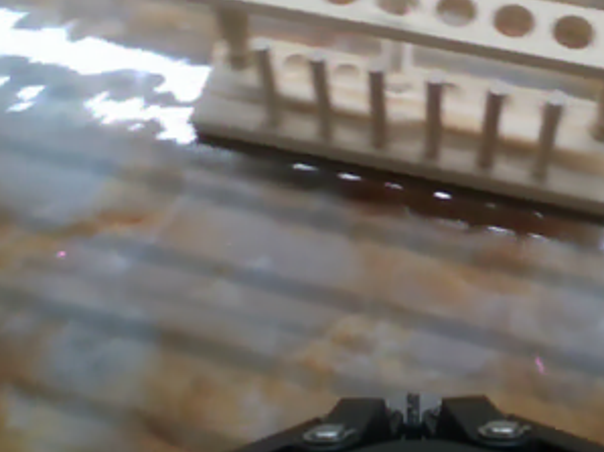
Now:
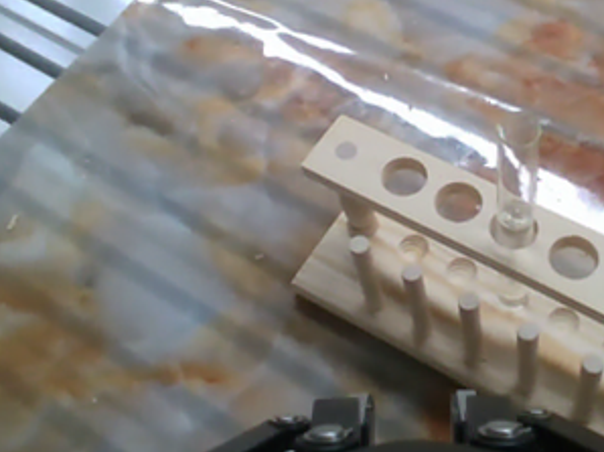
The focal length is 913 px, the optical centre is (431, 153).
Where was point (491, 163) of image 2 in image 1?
out of view
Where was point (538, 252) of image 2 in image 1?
[424, 12]
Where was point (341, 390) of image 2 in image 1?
[264, 198]
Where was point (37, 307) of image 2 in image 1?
out of view
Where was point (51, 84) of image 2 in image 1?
out of view
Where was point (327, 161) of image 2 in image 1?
out of view
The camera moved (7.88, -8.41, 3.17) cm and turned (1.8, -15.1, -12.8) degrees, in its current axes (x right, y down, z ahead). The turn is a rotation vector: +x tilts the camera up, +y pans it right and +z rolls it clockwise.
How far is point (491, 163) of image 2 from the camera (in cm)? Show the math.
In image 1: out of view, so can't triangulate
Depth by eye ≈ 52.6 cm
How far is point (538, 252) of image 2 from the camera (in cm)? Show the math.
In image 1: (424, 12)
Lens distortion: small
Corrected for the turn = (424, 12) rotated by (-1.8, 15.1, 12.8) degrees = (697, 66)
Parallax in y = 66 − 252 = -186 px
Pixels from centre = 66 − 153 = -87 px
Depth = (focal length × move down − pixels from centre × move ahead) ÷ parallax = (913 × (-8.41) − (-87) × 3.17) ÷ (-186) = (-7678.33 − (-275.79)) ÷ (-186) = -7402.54 ÷ (-186) = 39.8 cm
